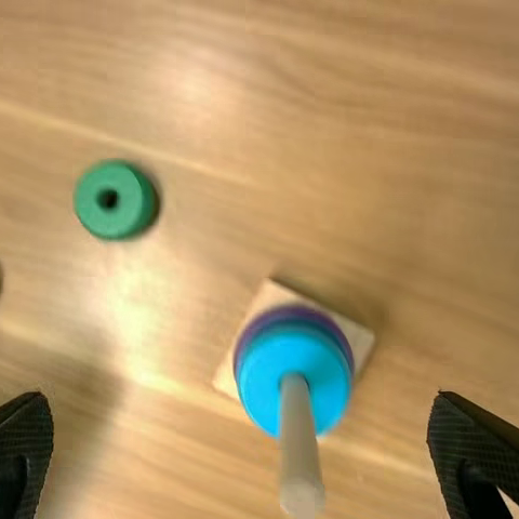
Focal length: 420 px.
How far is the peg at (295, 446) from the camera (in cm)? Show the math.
Physical span ≈ 1.4 cm
Endpoints: (280, 446), (317, 446)
Span in pixels = 317 − 280 = 37 px
Distance = focal length × physical span ÷ span in pixels = 420 × 1.4 ÷ 37 = 15.9 cm
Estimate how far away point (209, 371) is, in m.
0.31
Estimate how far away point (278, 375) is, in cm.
23.6
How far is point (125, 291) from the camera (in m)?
0.32
